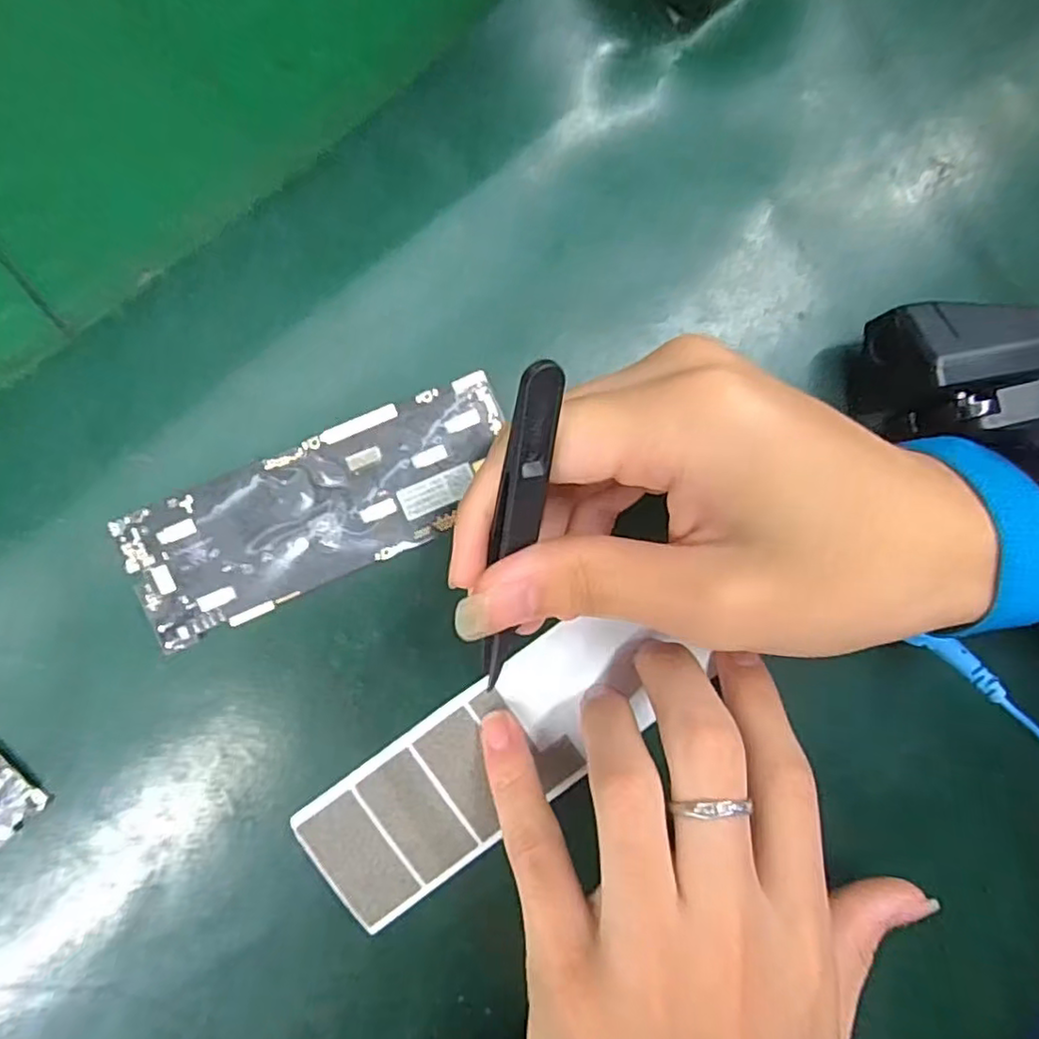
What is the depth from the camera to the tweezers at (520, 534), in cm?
17.7
